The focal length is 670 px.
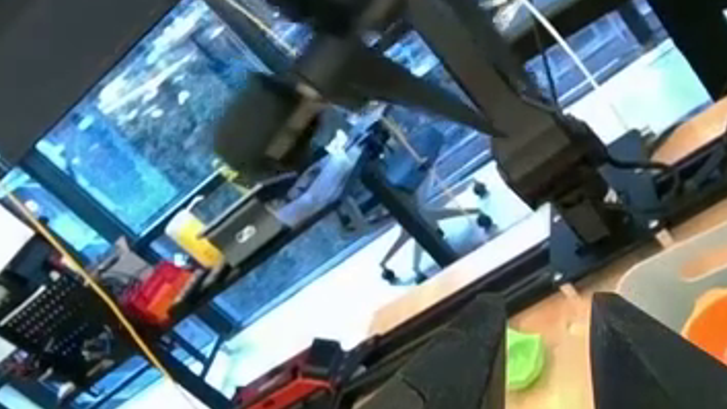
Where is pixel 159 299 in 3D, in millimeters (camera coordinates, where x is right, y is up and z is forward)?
(-690, -328, 2464)

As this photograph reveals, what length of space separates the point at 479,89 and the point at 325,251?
3.310 meters

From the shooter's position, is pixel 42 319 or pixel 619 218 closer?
pixel 619 218

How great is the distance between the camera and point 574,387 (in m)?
0.529

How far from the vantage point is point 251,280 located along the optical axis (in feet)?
13.084

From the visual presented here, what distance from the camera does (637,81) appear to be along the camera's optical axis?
9.436 feet

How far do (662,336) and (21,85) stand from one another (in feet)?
13.338

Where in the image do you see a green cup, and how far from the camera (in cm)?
(524,364), 57.1 cm

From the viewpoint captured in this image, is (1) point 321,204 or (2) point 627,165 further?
(1) point 321,204

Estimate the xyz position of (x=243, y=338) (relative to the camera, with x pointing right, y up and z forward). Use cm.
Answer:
(-69.3, -80.1, 417.2)

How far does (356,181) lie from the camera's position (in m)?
2.151

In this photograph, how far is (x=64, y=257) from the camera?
2.346 metres

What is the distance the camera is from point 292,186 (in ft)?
7.237

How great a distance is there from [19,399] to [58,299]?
8.057ft

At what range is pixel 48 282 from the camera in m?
2.327

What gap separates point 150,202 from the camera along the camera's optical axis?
155.64 inches

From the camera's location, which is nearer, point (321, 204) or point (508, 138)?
point (508, 138)

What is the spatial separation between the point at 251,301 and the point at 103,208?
37.38 inches
